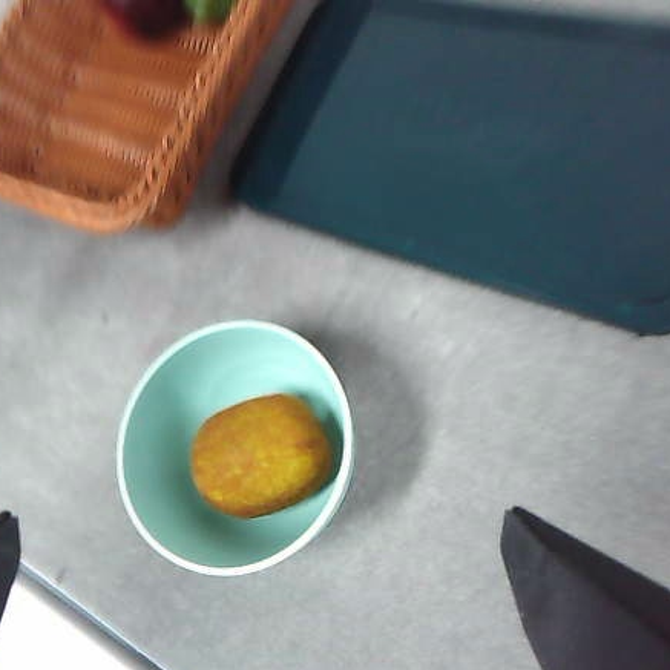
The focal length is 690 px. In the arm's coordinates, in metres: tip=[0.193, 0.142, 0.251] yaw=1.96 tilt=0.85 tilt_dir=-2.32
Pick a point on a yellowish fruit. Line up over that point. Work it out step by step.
Yellowish fruit: at (262, 456)
Going straight down, the gripper lands at: (470, 601)
Error right in the picture ≈ -0.080 m
Error up in the picture ≈ 0.062 m
Picture right, in the arm's axes = (cos(yaw), sin(yaw)) = (cos(1.96), sin(1.96)) = (-0.379, 0.925)
Picture up, in the arm's axes = (-sin(yaw), cos(yaw)) = (-0.925, -0.379)
Move = error right × picture right + error up × picture up = -0.080 × (-0.379, 0.925) + 0.062 × (-0.925, -0.379) = (-0.027, -0.097) m
Target = tip + move = (0.193, 0.142) + (-0.027, -0.097) = (0.166, 0.045) m
Distance to move = √((-0.027)² + (-0.097)²) = 0.101 m
Lined up already (within 0.02 m)? 0.101 ≥ 0.02, so no
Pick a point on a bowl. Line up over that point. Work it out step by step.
Bowl: at (157, 430)
Going straight down, the gripper lands at: (470, 601)
Error right in the picture ≈ -0.140 m
Error up in the picture ≈ 0.081 m
Picture right, in the arm's axes = (cos(yaw), sin(yaw)) = (cos(1.96), sin(1.96)) = (-0.379, 0.925)
Picture up, in the arm's axes = (-sin(yaw), cos(yaw)) = (-0.925, -0.379)
Move = error right × picture right + error up × picture up = -0.140 × (-0.379, 0.925) + 0.081 × (-0.925, -0.379) = (-0.022, -0.160) m
Target = tip + move = (0.193, 0.142) + (-0.022, -0.160) = (0.171, -0.018) m
Distance to move = √((-0.022)² + (-0.160)²) = 0.162 m
Lined up already (within 0.02 m)? 0.162 ≥ 0.02, so no
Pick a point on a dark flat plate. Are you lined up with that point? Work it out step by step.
Dark flat plate: at (492, 155)
Going straight down, the gripper lands at: (470, 601)
Error right in the picture ≈ 0.036 m
Error up in the picture ≈ 0.222 m
Picture right, in the arm's axes = (cos(yaw), sin(yaw)) = (cos(1.96), sin(1.96)) = (-0.379, 0.925)
Picture up, in the arm's axes = (-sin(yaw), cos(yaw)) = (-0.925, -0.379)
Move = error right × picture right + error up × picture up = 0.036 × (-0.379, 0.925) + 0.222 × (-0.925, -0.379) = (-0.219, -0.051) m
Target = tip + move = (0.193, 0.142) + (-0.219, -0.051) = (-0.026, 0.091) m
Distance to move = √((-0.219)² + (-0.051)²) = 0.225 m
Lined up (within 0.02 m)? 0.225 ≥ 0.02, so no
